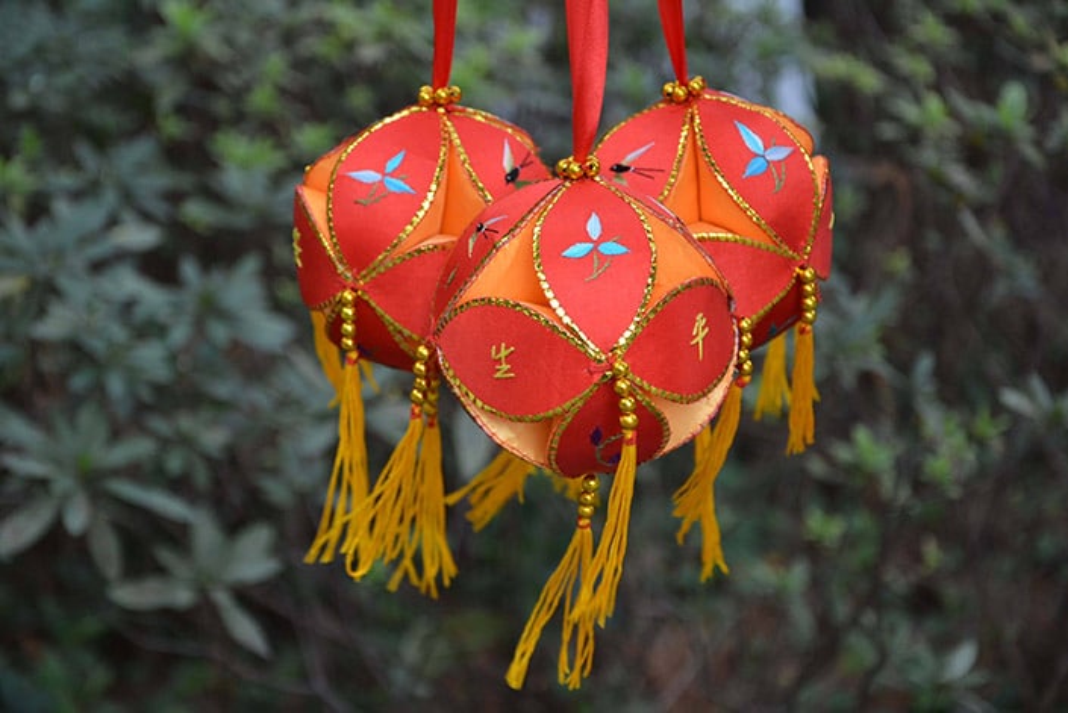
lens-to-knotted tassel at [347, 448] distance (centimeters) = 57.2
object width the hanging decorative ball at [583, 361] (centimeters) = 8.6
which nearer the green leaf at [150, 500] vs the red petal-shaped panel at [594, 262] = red petal-shaped panel
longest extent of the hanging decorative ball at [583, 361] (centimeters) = 15.4
